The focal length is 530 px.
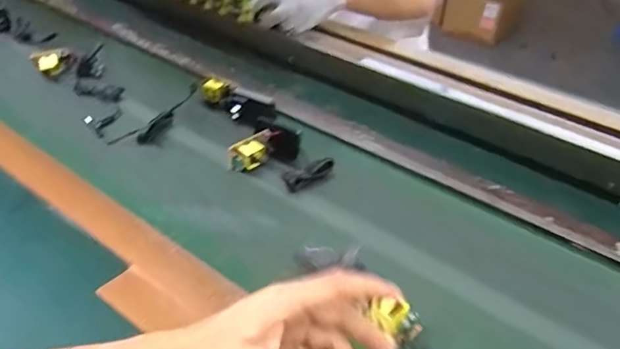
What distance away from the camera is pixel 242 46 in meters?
1.02

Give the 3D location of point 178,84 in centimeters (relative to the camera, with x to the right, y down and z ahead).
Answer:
(-23.8, -16.2, 95.3)

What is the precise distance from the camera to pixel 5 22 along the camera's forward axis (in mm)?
977

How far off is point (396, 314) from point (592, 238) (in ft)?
0.93

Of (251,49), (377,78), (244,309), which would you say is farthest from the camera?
(251,49)

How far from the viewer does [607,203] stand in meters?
0.66

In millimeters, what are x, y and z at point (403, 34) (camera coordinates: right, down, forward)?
(208, -312, 1179)

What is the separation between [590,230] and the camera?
0.61 m

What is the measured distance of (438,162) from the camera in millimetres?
724

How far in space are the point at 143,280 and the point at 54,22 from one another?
2.415ft

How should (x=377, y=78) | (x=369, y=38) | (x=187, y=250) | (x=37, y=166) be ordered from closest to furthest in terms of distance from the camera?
1. (x=187, y=250)
2. (x=37, y=166)
3. (x=377, y=78)
4. (x=369, y=38)

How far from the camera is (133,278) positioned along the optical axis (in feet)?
1.67

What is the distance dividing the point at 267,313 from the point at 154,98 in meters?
0.68

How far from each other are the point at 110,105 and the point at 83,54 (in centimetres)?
13.3

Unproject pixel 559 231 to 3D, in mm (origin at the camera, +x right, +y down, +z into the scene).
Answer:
(292, 67, 619)

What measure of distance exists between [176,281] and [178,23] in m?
0.73

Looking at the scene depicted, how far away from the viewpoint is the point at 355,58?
36.17 inches

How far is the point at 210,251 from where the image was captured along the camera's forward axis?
1.804ft

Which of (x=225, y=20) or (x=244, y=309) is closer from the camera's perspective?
(x=244, y=309)

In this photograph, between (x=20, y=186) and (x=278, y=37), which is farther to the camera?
(x=278, y=37)

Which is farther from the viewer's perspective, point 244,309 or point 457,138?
point 457,138

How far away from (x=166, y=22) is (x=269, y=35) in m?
0.30

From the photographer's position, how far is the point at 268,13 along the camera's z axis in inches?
35.81
